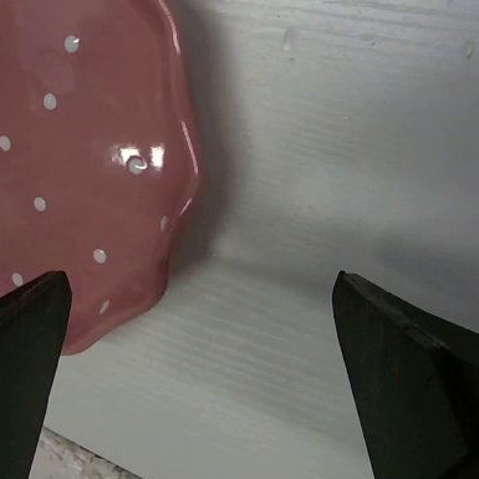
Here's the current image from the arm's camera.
from the fingertips, is the pink plate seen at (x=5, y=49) under 2 in away
Yes or no?
no
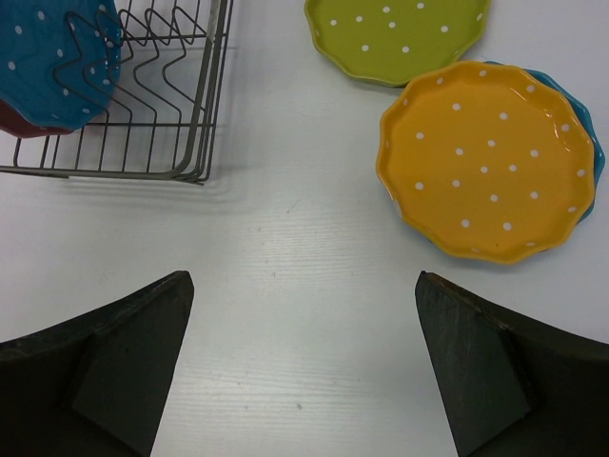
from the fingertips, is the lime green plate seen at (x=383, y=42) under 6.6 in away
Yes or no?
no
